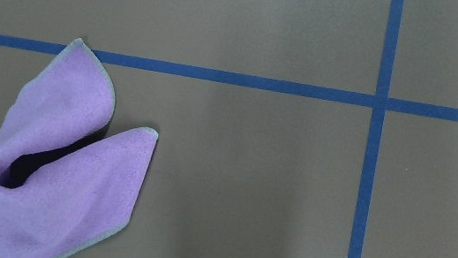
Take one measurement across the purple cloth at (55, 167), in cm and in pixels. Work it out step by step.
Real size ≈ 14.2 cm
Edges: (9, 110), (109, 235)
Size in the image = √((109 − 9)² + (235 − 110)²) = 160 px
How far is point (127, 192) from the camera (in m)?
0.33
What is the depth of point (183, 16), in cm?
35.4
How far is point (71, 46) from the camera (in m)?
0.36
